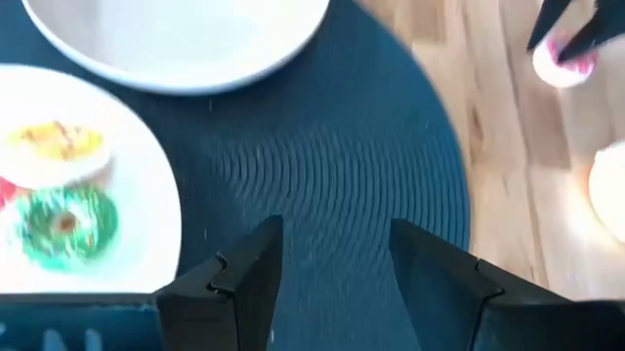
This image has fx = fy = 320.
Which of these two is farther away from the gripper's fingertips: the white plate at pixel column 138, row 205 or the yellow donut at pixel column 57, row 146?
The yellow donut
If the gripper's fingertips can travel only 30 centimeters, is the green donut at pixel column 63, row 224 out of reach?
No
